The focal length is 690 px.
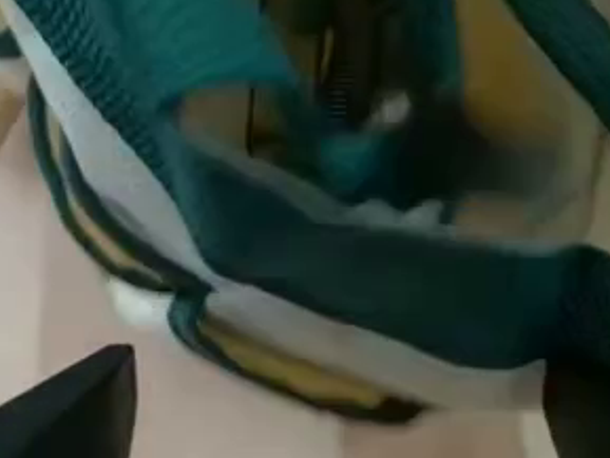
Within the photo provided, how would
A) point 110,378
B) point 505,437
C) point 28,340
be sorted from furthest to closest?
point 28,340, point 505,437, point 110,378

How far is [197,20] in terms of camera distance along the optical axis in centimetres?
7.4

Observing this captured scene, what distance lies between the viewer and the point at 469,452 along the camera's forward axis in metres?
0.177

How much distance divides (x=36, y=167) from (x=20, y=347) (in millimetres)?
69

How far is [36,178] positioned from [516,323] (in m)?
0.200

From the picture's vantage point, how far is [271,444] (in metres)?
0.187

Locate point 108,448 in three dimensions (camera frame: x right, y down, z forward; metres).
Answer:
(-0.027, 0.030, 0.091)

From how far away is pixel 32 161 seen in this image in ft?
0.821

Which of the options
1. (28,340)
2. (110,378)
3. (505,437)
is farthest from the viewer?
(28,340)

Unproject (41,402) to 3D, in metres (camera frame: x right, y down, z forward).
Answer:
(-0.032, 0.021, 0.081)

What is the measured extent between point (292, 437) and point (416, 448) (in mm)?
34

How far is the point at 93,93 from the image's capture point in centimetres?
7.8

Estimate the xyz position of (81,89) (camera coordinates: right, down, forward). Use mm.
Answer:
(-26, -16, 79)

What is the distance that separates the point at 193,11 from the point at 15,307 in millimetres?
178

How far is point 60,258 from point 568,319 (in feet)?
0.586

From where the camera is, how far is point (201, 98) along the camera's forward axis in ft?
0.250

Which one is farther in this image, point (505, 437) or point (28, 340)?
point (28, 340)

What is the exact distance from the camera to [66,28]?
0.074 metres

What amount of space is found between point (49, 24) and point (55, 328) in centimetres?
16.1

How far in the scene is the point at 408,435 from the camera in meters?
0.182

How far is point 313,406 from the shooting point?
0.190 metres

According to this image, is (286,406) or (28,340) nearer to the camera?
(286,406)
